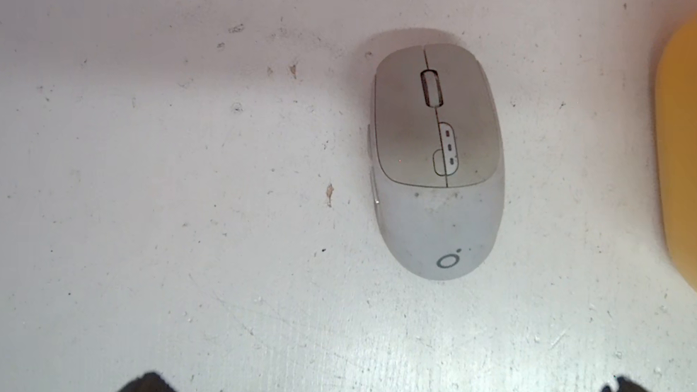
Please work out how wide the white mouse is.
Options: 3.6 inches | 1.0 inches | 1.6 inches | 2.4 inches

2.4 inches

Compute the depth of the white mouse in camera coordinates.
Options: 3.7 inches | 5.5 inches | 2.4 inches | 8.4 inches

8.4 inches

